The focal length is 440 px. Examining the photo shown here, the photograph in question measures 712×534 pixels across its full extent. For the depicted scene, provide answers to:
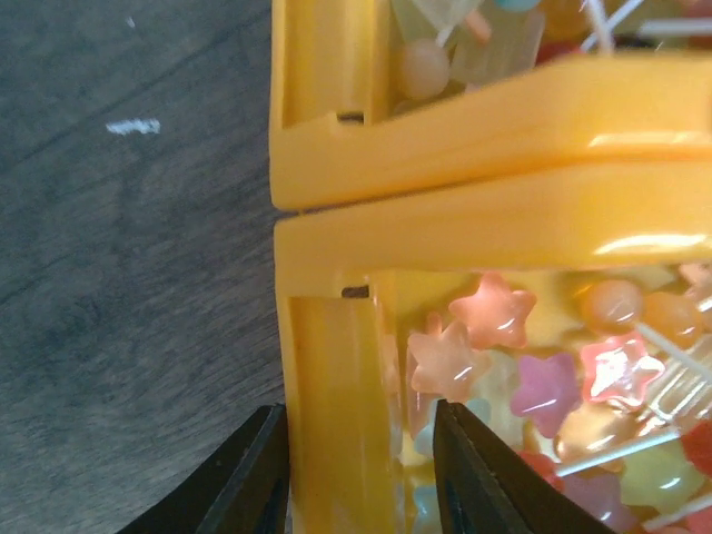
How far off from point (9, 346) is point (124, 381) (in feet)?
0.115

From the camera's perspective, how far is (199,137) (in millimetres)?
121

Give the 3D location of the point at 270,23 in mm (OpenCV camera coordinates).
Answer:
(-25, -68, 120)

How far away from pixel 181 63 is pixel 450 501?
0.129 meters

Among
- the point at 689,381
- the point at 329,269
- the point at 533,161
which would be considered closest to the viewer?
the point at 533,161

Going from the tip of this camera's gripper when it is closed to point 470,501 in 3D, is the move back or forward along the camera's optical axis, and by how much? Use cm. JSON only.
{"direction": "back", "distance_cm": 2.1}

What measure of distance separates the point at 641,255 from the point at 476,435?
0.045 meters

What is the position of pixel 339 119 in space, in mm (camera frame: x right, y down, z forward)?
(-3, -25, 72)

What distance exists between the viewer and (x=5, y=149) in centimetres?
12.3

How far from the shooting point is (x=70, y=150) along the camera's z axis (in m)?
0.122

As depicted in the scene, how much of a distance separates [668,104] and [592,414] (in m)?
0.089

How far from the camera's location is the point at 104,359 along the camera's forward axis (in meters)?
0.124

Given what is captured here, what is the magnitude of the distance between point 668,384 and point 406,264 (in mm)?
90

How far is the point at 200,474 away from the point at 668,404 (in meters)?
0.109

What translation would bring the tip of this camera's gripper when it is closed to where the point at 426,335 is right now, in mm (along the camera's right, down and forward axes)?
(16, -19, 12)

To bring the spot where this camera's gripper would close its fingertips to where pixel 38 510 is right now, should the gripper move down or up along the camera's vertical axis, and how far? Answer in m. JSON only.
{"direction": "down", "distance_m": 0.035}

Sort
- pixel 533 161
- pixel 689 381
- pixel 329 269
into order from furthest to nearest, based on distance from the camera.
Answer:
pixel 689 381
pixel 329 269
pixel 533 161

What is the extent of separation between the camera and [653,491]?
0.112m

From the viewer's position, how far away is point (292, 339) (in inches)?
3.18

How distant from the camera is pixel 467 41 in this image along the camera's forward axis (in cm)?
10.6

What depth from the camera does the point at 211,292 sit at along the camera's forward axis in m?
0.123

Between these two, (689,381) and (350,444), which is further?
(689,381)

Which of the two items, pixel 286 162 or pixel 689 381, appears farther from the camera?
pixel 689 381

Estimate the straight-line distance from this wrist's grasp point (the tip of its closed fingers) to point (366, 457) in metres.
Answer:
0.019

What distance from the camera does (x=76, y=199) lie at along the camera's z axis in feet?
0.403

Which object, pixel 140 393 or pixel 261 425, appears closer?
pixel 261 425

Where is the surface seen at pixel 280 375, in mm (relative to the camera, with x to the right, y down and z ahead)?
(-22, 29, 123)
